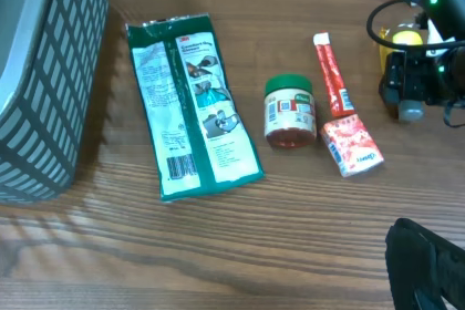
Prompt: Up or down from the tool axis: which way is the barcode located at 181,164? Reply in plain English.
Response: In the gripper frame, pointing straight at the barcode located at 181,164 requires the gripper to move down.

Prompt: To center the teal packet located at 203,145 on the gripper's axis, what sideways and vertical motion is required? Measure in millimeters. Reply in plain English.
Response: In the gripper frame, pointing the fingers straight at the teal packet located at 203,145 calls for a shift of 4 mm right and 180 mm down.

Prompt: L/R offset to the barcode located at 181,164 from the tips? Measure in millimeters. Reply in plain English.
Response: The sideways correction needed to align the end effector with the barcode located at 181,164 is 26 mm left.

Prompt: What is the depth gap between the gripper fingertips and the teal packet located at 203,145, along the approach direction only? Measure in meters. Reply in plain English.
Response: Depth-wise, along the approach, the teal packet located at 203,145 lies in front of the fingers by 0.349 m.

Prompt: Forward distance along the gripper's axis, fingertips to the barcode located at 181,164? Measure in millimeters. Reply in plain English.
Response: Ignoring sideways offset, the barcode located at 181,164 is ahead of the fingertips along the gripper's axis by 326 mm.

